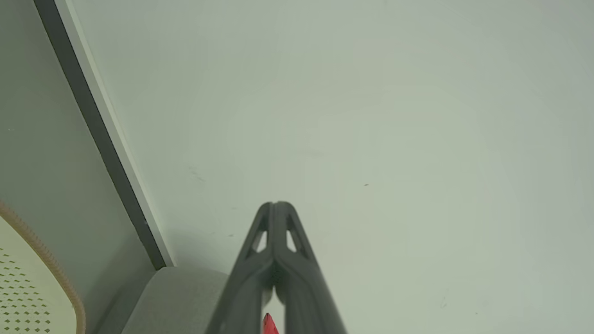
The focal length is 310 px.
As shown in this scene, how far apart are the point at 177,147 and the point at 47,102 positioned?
0.820ft

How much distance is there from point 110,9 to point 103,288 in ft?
1.877

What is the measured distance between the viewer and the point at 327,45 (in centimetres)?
57.4

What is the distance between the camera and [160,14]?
1.763 ft

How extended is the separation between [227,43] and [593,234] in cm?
85.2

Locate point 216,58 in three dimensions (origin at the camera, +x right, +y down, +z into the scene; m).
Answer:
(-0.145, -0.197, 0.574)

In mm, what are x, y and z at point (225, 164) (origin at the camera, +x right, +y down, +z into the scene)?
(-154, -7, 670)

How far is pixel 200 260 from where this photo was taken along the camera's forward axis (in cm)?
79.5

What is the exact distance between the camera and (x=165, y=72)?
58.1cm

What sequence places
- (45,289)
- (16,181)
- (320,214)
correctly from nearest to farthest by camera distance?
(45,289) < (16,181) < (320,214)

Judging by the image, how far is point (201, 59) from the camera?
1.879 feet

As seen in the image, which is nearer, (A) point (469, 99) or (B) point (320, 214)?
(A) point (469, 99)

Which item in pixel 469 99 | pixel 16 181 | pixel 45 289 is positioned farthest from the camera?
pixel 469 99

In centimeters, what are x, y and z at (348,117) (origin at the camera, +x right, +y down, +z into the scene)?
(10.1, -9.7, 63.5)

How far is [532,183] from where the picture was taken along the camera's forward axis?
642 mm

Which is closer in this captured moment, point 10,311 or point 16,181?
point 10,311

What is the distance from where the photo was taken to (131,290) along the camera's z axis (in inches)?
28.35

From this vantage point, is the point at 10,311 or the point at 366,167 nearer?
the point at 10,311

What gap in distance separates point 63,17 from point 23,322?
0.504 meters

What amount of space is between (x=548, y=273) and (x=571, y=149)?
0.334m

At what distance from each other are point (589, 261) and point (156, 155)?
3.295ft

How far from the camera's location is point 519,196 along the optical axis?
2.165ft

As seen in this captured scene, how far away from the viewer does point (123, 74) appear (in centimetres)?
57.6
